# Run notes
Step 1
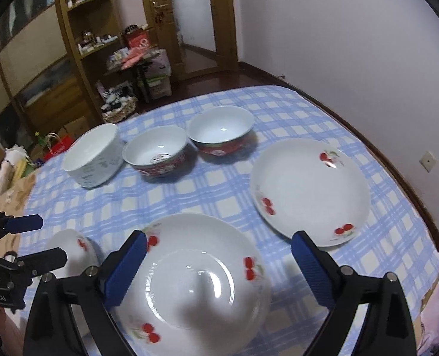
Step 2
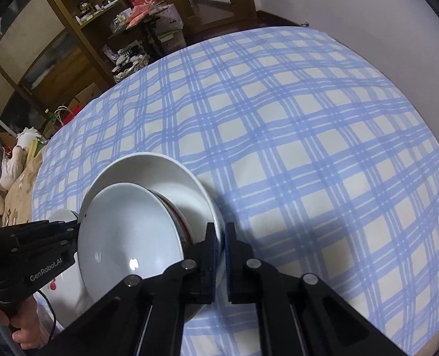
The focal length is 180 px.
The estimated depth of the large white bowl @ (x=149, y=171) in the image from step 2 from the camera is 150 mm.
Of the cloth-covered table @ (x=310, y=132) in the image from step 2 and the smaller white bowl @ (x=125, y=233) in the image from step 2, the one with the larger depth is the cloth-covered table.
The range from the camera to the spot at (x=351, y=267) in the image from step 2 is 117 mm.
